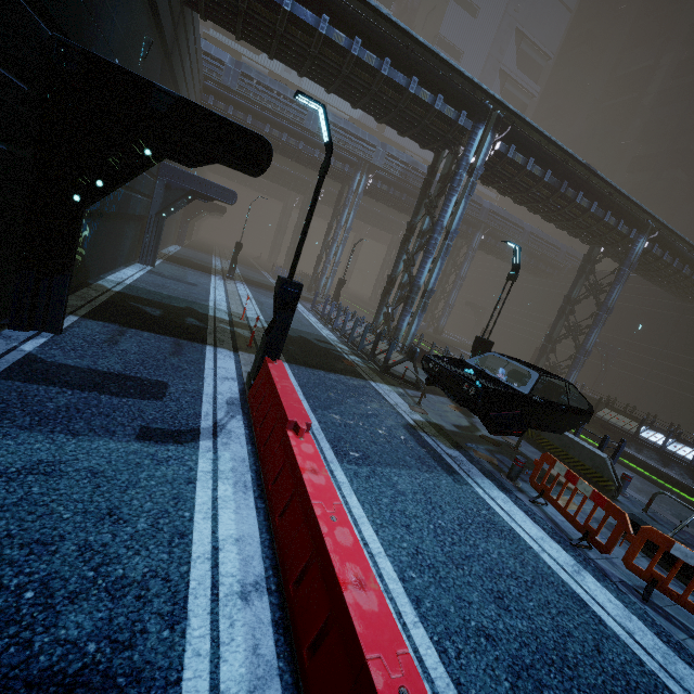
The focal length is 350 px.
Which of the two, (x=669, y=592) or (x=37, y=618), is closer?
(x=37, y=618)

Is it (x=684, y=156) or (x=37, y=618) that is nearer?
(x=37, y=618)

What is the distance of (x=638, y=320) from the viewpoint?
3209cm

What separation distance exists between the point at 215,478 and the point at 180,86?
19.4 m

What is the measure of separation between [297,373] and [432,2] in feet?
242

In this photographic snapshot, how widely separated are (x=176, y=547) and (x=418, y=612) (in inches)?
101

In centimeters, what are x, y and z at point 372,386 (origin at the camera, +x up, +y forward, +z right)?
(-124, 1085, 80)

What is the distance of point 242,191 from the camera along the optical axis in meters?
78.9

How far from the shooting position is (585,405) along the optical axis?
8.82 meters

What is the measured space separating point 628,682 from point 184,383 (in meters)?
7.42

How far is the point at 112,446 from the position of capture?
4.41 metres

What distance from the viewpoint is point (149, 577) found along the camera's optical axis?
303cm

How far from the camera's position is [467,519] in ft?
18.3

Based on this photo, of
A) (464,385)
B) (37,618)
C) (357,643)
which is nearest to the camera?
(357,643)

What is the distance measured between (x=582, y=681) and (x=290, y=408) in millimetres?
4349

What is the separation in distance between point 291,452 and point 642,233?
2676cm

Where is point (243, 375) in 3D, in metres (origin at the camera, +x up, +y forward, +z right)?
(-0.67, 8.04, -2.40)

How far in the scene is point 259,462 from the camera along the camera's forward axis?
5.11 meters

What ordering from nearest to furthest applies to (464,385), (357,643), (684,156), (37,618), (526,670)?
(357,643), (37,618), (526,670), (464,385), (684,156)

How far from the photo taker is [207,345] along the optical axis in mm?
9242

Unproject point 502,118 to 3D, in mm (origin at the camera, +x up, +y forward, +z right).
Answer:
(10422, 15844, 7105)

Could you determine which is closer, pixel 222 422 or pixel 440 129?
pixel 222 422

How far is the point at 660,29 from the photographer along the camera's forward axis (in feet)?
166
